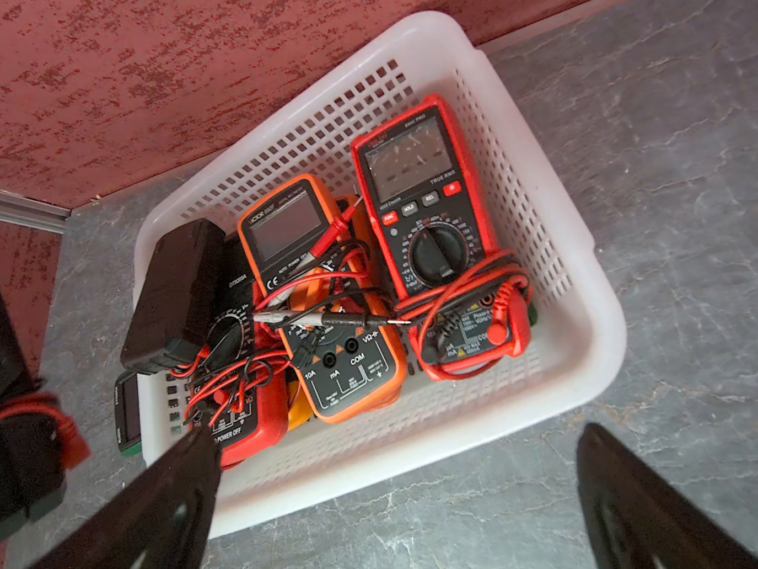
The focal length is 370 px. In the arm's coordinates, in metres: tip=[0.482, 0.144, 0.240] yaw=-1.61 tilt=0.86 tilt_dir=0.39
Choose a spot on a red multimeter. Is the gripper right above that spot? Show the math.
Red multimeter: at (417, 176)
Going straight down, the gripper lands at: (491, 404)
Error right in the picture ≈ -0.042 m
Error up in the picture ≈ 0.134 m
Picture right, in the arm's axes = (cos(yaw), sin(yaw)) = (cos(-1.61), sin(-1.61)) = (-0.039, -0.999)
Picture up, in the arm's axes = (-sin(yaw), cos(yaw)) = (0.999, -0.039)
Move = error right · picture right + error up · picture up = -0.042 · (-0.039, -0.999) + 0.134 · (0.999, -0.039) = (0.136, 0.037) m
New position = tip + move = (0.482, 0.144) + (0.136, 0.037) = (0.618, 0.181) m
Distance to move = √(0.136² + 0.037²) = 0.141 m
Lined up (within 0.02 m)? 0.141 ≥ 0.02, so no
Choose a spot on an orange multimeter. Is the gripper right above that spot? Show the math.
Orange multimeter: at (348, 362)
Going straight down, the gripper lands at: (491, 404)
Error right in the picture ≈ -0.103 m
Error up in the picture ≈ 0.019 m
Picture right, in the arm's axes = (cos(yaw), sin(yaw)) = (cos(-1.61), sin(-1.61)) = (-0.039, -0.999)
Picture up, in the arm's axes = (-sin(yaw), cos(yaw)) = (0.999, -0.039)
Move = error right · picture right + error up · picture up = -0.103 · (-0.039, -0.999) + 0.019 · (0.999, -0.039) = (0.023, 0.102) m
New position = tip + move = (0.482, 0.144) + (0.023, 0.102) = (0.505, 0.246) m
Distance to move = √(0.023² + 0.102²) = 0.105 m
Lined up (within 0.02 m)? 0.105 ≥ 0.02, so no
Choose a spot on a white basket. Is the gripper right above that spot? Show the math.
White basket: at (421, 58)
Going straight down, the gripper lands at: (491, 404)
Error right in the picture ≈ -0.039 m
Error up in the picture ≈ 0.230 m
Picture right, in the arm's axes = (cos(yaw), sin(yaw)) = (cos(-1.61), sin(-1.61)) = (-0.039, -0.999)
Picture up, in the arm's axes = (-sin(yaw), cos(yaw)) = (0.999, -0.039)
Move = error right · picture right + error up · picture up = -0.039 · (-0.039, -0.999) + 0.230 · (0.999, -0.039) = (0.231, 0.030) m
New position = tip + move = (0.482, 0.144) + (0.231, 0.030) = (0.713, 0.174) m
Distance to move = √(0.231² + 0.030²) = 0.233 m
Lined up (within 0.02 m)? 0.233 ≥ 0.02, so no
